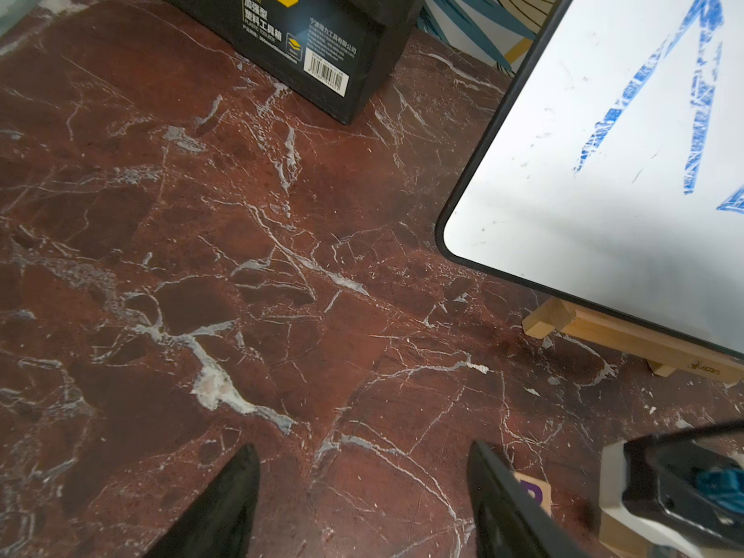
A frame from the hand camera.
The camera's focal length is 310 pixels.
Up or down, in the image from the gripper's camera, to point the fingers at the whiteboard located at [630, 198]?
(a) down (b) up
b
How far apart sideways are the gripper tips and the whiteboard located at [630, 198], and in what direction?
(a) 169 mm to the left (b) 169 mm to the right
b
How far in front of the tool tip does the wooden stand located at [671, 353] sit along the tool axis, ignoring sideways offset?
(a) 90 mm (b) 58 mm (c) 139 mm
c
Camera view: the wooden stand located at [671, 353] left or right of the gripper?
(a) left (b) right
b
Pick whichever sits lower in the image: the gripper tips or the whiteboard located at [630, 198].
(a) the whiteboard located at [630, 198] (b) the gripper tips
b
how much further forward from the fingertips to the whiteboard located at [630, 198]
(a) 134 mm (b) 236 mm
a
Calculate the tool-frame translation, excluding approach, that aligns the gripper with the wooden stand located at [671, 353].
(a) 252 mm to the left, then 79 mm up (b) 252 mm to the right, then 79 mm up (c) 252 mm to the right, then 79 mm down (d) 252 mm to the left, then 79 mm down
c
